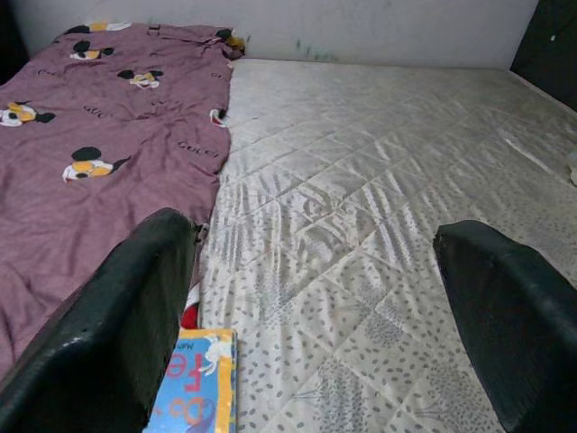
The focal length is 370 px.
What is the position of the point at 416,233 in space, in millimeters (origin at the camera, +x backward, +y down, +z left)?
(-663, 36, -231)

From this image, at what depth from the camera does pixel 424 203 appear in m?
0.734

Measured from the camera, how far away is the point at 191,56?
3.888 feet

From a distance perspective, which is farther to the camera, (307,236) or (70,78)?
(70,78)

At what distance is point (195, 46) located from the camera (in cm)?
122.5

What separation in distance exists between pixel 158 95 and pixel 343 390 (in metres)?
0.872

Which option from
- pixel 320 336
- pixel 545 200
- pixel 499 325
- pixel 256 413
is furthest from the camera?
pixel 545 200

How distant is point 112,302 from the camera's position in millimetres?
59

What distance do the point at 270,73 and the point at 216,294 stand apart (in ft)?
2.985

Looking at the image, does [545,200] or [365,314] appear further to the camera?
[545,200]

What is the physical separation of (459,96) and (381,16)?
402 mm

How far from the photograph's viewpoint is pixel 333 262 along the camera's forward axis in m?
0.593

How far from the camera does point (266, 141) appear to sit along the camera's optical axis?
880 millimetres

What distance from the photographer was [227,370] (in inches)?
16.93

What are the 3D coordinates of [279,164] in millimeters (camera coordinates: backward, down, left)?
(-804, -106, 22)

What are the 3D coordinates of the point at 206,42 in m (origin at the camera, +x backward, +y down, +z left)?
(-1.239, -0.577, 0.282)

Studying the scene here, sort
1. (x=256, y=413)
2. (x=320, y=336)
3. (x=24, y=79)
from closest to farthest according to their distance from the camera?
(x=256, y=413), (x=320, y=336), (x=24, y=79)

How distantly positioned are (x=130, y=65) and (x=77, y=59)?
158 millimetres

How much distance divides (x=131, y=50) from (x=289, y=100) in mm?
538

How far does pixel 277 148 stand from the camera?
2.813ft

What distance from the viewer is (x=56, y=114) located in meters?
0.875

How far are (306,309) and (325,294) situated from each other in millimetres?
42

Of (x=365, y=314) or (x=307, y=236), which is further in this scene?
(x=307, y=236)
